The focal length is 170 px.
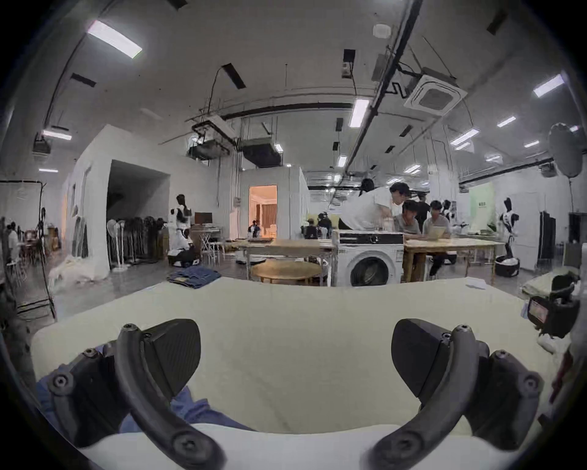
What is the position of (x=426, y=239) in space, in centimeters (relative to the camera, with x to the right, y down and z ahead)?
(150.0, 4.3, 158.9)

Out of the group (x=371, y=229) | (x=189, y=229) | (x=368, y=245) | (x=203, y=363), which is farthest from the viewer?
(x=189, y=229)

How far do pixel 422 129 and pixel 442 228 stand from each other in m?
6.717

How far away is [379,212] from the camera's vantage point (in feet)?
5.561

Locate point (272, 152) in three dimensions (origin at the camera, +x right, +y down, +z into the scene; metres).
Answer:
(-0.675, -2.638, 5.086)

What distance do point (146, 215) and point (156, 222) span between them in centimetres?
138.0

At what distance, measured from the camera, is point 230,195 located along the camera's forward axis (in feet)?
18.703

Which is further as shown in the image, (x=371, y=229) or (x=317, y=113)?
(x=317, y=113)

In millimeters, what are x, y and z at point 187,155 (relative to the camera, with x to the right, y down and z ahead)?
(-3567, -2675, 4750)

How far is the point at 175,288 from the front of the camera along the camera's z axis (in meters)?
0.719

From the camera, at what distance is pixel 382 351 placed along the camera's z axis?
1.166ft

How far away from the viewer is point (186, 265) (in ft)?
10.020

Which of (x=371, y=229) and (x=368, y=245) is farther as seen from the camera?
(x=371, y=229)

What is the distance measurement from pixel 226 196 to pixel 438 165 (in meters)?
7.848

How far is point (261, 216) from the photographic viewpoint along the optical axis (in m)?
6.621

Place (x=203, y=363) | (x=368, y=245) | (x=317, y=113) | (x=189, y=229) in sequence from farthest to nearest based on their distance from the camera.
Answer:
(x=317, y=113), (x=189, y=229), (x=368, y=245), (x=203, y=363)

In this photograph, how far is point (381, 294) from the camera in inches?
29.52

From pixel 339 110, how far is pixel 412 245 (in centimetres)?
601.0

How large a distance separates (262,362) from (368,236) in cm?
120.9

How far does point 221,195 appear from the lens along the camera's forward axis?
5734 millimetres

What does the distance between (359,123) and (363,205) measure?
305.2 centimetres

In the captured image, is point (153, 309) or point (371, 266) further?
point (371, 266)

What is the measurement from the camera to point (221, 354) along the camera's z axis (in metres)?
0.349
